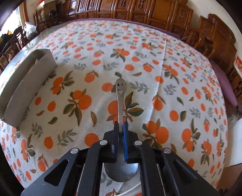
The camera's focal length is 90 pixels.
- the surface at (194, 146) distance to camera: 0.12 m
- the surface at (159, 49) distance to camera: 0.25 m
- farther from viewpoint the surface at (159, 28) vs the surface at (116, 169): the surface at (159, 28)
- the surface at (48, 107) camera depth: 0.14 m
- the surface at (171, 116) observed depth: 0.15 m
- the surface at (173, 140) depth (from camera): 0.12 m
